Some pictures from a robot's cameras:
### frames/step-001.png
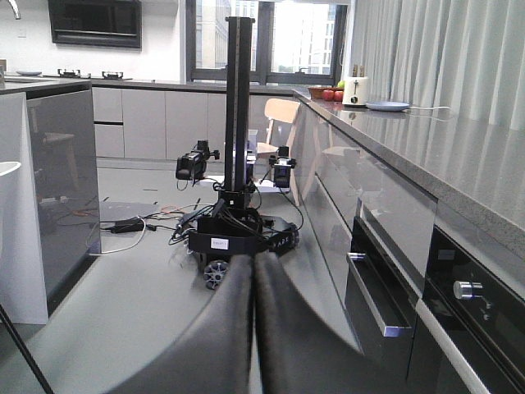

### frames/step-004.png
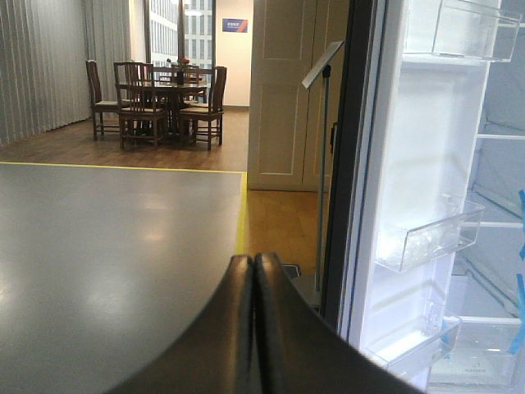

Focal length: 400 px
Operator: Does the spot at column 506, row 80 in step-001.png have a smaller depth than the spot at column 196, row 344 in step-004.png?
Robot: nope
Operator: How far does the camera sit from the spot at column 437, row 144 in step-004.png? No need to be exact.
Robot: 84 centimetres
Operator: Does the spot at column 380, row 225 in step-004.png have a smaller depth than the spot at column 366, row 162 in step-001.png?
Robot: yep
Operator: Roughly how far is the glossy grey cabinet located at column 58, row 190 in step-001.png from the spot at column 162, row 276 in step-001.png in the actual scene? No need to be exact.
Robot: 65 centimetres
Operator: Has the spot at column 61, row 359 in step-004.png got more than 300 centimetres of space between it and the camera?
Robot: nope
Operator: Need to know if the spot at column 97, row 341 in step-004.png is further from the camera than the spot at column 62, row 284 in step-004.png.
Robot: nope
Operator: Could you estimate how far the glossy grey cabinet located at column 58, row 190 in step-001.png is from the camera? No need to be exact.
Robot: 171 centimetres
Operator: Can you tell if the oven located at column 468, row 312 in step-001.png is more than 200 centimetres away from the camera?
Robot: nope
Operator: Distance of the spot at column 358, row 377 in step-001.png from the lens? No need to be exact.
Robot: 6 centimetres
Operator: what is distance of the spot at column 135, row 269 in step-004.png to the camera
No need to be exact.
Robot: 214 centimetres
